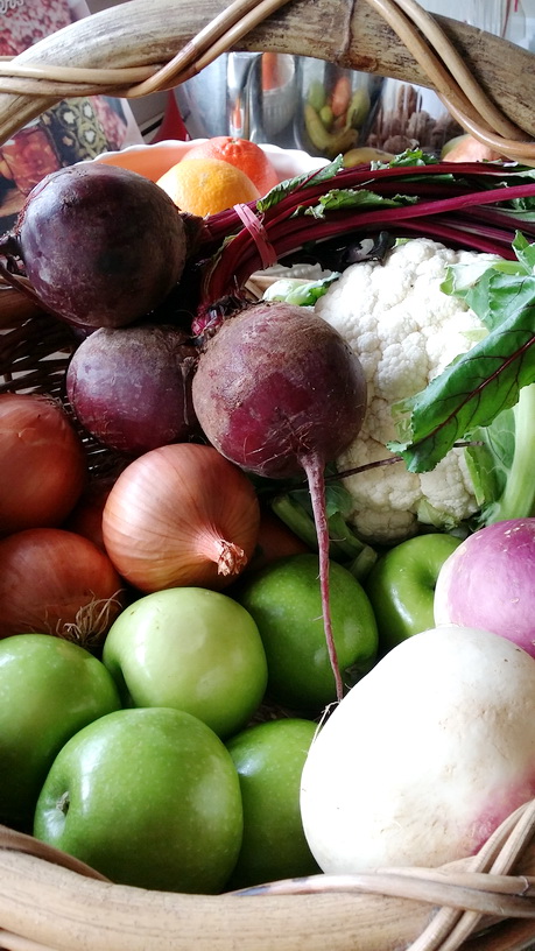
Operator: Please tell me the depth of the surface at <464, 198> as seen from the camera. Give it in cm. Round it.
Robot: 63 cm
Operator: How far does the camera sit from the orange citrus fruit at <206, 185> (cm)? Round it.
Robot: 75 cm
Operator: Any idea how far the cauliflower at <399, 371> is from the onion at <181, 519> (cm)? Round it.
Robot: 15 cm
